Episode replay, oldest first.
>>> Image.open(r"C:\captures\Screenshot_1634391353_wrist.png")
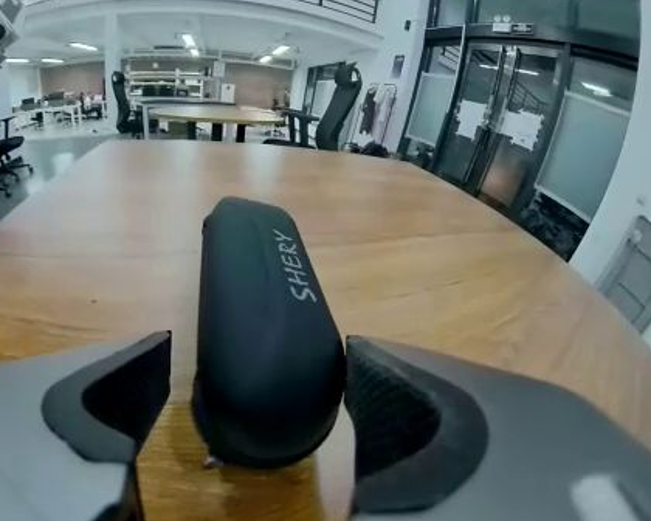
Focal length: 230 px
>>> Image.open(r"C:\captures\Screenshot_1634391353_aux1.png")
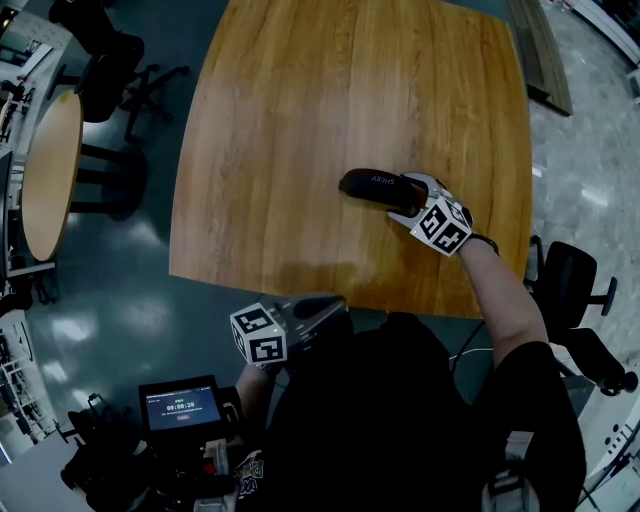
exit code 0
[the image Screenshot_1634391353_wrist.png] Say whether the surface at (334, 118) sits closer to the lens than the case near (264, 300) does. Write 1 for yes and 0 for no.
0
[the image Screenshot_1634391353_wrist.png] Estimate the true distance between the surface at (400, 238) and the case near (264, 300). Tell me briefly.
Estimated: 257 mm.
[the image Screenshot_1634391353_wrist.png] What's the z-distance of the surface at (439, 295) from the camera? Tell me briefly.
241 mm from the camera.
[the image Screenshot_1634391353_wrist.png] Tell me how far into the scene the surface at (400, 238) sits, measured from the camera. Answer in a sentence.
The depth is 321 mm.
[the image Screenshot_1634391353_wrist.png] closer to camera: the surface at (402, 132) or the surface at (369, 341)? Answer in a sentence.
The nearer one is the surface at (369, 341).
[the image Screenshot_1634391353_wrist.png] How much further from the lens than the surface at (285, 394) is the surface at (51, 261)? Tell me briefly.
Roughly 25 mm farther from the camera.
